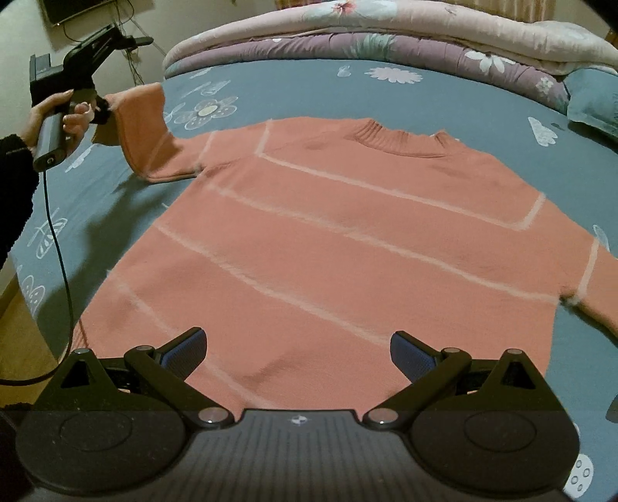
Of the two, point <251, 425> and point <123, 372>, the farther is point <123, 372>.
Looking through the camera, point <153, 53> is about 1.328 meters away.
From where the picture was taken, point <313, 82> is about 0.586 meters away.
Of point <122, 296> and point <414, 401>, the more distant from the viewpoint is point <122, 296>.
